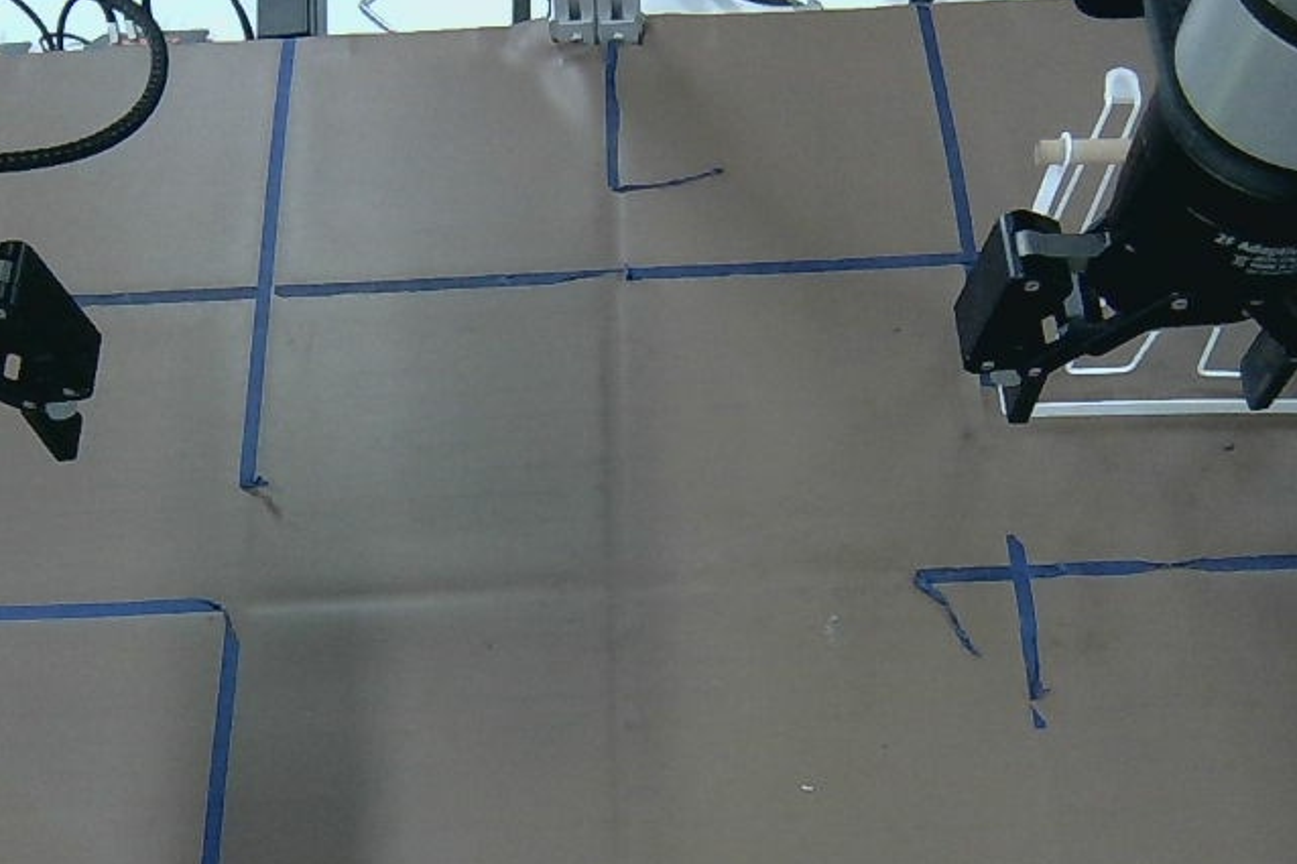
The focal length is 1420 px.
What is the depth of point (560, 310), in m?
0.973
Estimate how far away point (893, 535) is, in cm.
88.9
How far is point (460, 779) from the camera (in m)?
0.838
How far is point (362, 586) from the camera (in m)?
0.898
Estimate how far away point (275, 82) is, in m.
1.081
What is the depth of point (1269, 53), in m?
0.357
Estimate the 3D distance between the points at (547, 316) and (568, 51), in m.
0.231
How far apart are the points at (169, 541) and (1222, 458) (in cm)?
67.4
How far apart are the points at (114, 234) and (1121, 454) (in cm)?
71.5
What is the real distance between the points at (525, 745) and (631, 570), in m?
0.132
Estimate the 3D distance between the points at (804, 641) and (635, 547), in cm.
12.1
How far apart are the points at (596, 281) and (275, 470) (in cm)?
25.6
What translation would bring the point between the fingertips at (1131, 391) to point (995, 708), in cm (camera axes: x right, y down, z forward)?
2.8, 14.4, 28.4
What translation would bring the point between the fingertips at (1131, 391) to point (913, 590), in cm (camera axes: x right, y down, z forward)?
-1.3, 7.3, 31.6
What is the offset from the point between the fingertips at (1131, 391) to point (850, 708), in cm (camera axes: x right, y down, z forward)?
-5.7, 14.4, 28.7
